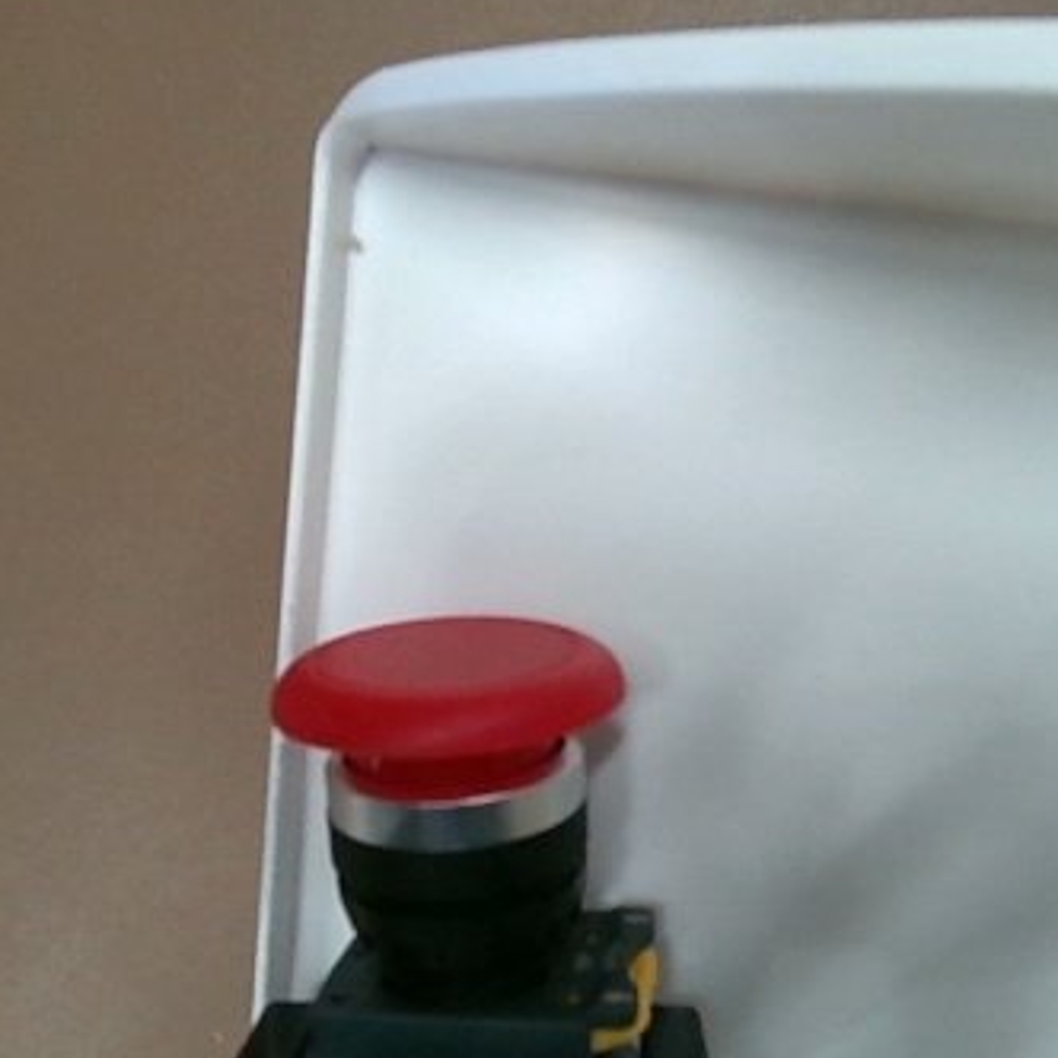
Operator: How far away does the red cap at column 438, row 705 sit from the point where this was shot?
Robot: around 13.0 cm
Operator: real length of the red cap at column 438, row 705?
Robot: around 3.8 cm
